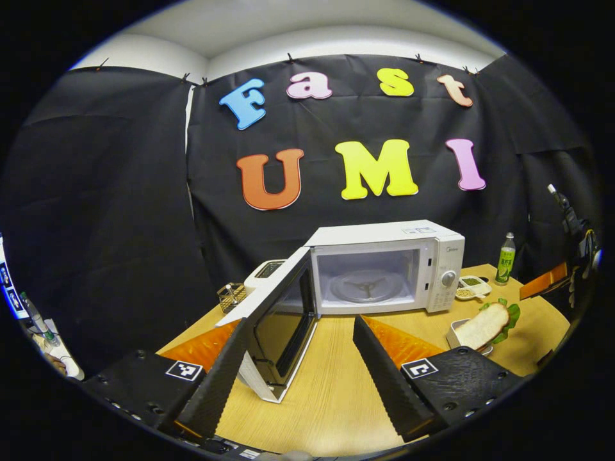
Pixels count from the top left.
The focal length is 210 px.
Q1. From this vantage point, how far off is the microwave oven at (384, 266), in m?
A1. Approximately 0.633 meters.

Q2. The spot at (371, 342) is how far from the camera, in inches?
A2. Approximately 4.1 inches.

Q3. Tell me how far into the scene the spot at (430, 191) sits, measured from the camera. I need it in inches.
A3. Approximately 29.3 inches.

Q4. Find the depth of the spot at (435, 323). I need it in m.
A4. Approximately 0.398 meters.

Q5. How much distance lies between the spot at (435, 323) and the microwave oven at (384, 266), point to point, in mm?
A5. Approximately 281 millimeters.

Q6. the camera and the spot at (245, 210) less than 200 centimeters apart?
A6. Yes.

